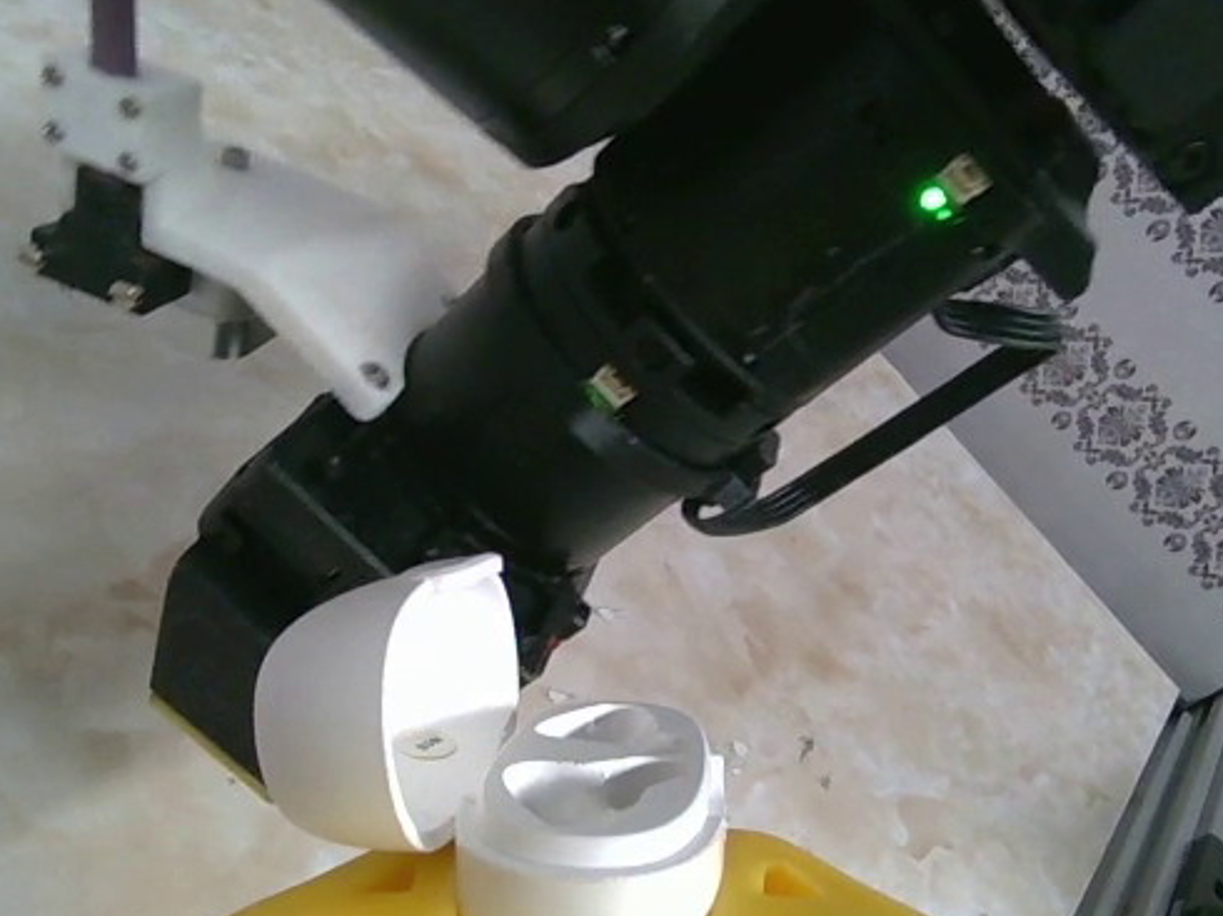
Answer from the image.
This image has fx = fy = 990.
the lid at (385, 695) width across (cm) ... 2.1
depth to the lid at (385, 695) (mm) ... 71
